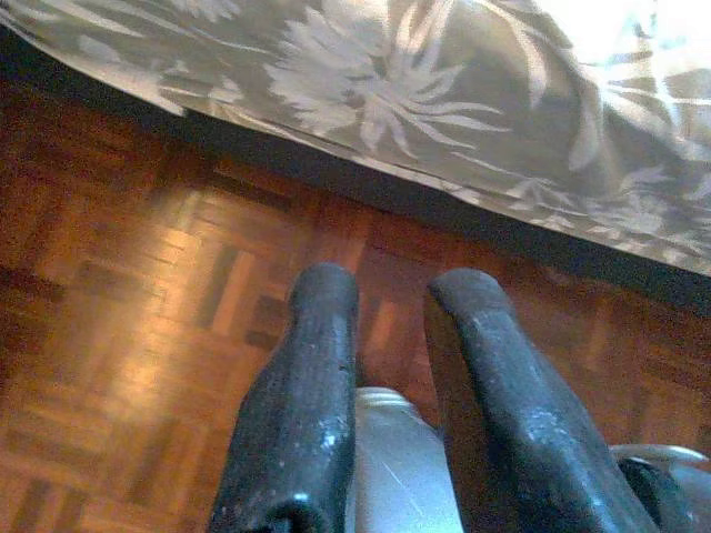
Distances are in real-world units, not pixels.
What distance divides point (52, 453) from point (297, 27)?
2.067 ft

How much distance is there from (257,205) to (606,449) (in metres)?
0.657

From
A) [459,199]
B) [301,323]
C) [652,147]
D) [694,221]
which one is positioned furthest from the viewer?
[459,199]

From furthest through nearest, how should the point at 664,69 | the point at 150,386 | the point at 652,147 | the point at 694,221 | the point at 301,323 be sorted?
the point at 150,386 → the point at 694,221 → the point at 652,147 → the point at 664,69 → the point at 301,323

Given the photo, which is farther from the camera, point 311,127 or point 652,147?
point 311,127

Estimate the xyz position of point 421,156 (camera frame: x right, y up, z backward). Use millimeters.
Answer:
(65, 110, -443)

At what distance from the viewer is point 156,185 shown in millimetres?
664

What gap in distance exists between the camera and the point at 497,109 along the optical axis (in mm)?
352

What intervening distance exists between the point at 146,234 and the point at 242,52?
373 mm

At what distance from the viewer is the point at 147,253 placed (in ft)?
2.143

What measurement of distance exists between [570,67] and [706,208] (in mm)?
217

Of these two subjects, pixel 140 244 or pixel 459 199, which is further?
pixel 140 244

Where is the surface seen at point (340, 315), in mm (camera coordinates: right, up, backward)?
(-3, -8, -77)

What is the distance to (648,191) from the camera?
40.3 cm

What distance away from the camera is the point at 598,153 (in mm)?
367

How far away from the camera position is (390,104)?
385mm

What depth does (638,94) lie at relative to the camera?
1.032 ft

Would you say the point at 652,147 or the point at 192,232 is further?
the point at 192,232

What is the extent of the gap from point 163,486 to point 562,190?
2.090 ft

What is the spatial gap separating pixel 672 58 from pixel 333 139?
0.289 metres

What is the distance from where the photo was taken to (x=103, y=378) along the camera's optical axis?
2.056 ft

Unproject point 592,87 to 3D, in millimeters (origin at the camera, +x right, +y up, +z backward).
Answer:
(167, 127, -312)

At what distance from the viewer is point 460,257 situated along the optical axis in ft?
2.329
